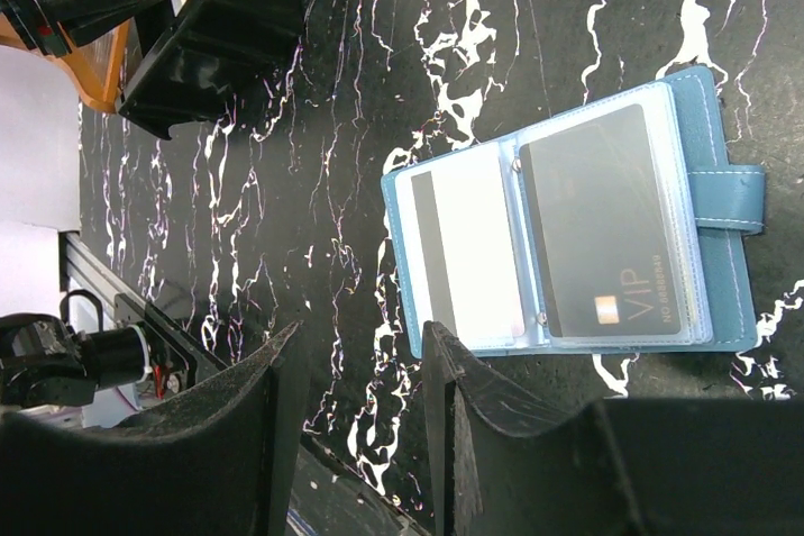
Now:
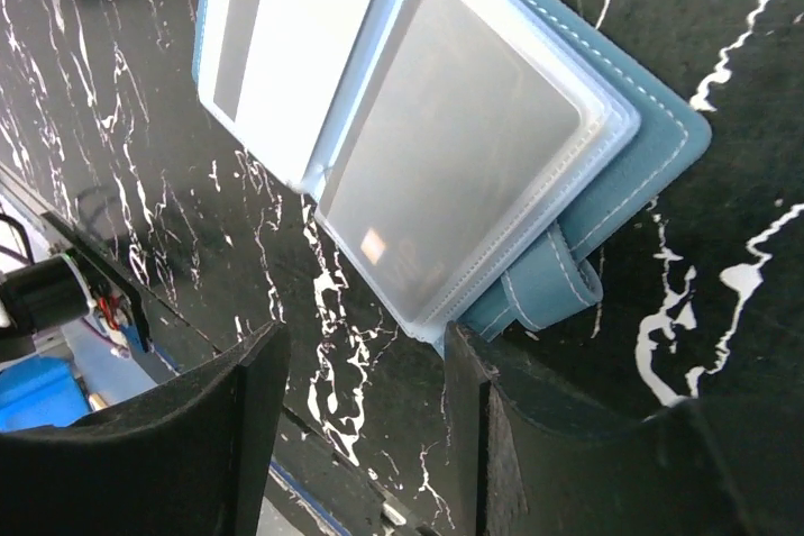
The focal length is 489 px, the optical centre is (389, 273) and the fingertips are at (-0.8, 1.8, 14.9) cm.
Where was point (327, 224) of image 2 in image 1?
[401, 286]
